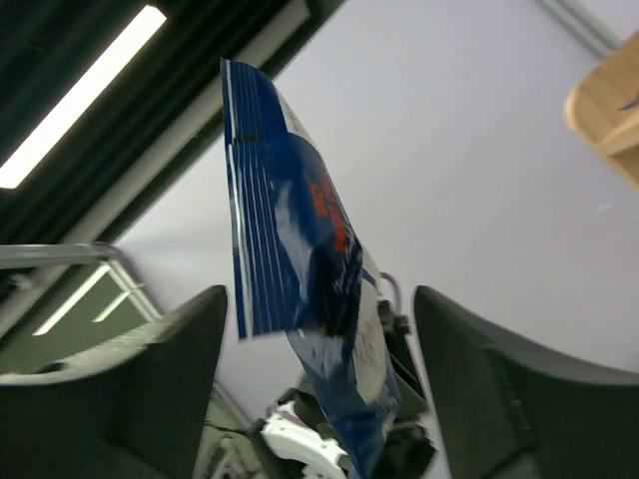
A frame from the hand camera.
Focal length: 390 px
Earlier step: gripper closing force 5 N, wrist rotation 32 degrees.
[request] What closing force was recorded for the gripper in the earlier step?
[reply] The recorded gripper closing force was 5 N.
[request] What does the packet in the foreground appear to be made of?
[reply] Thin, glossy plastic or foil
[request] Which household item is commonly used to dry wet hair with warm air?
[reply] A hair dryer
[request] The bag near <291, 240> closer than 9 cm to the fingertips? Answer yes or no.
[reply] Yes.
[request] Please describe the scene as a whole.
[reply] A glossy blue packet with reddish markings is positioned between two dark, blurred gripper fingers. Behind it is a broad pale surface, with part of a light tan object at the right edge and some black and white machinery lower down. The view is tilted, and bright strips of light appear against a dark area on the left.
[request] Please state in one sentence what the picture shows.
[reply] The picture shows a shiny blue packet between the dark fingers of a gripper, with a pale surface behind it.
